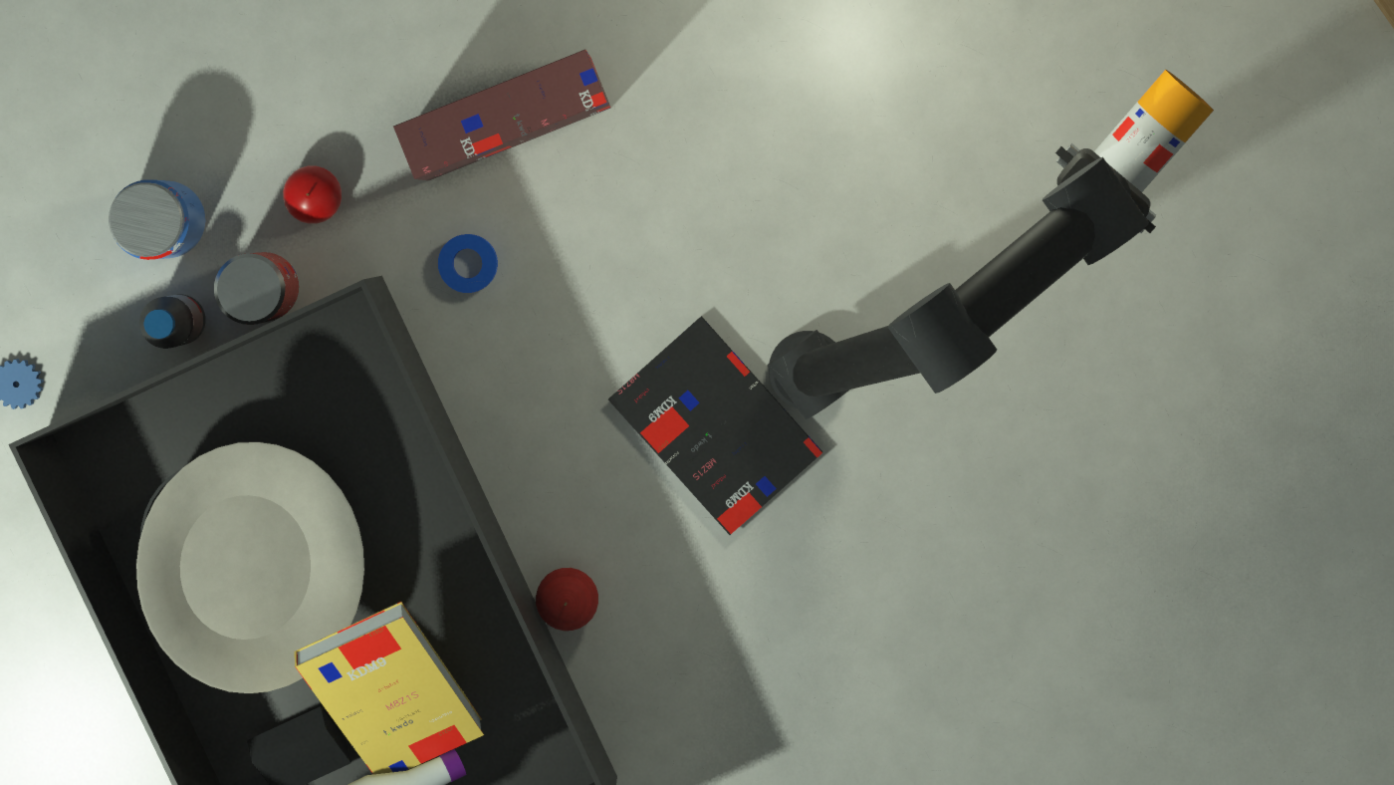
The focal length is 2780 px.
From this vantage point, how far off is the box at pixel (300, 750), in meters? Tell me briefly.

2.96 metres, roughly.

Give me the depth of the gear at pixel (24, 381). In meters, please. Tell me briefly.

2.99 metres, roughly.

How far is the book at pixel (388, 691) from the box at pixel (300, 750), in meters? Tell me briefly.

Close to 0.18 metres.

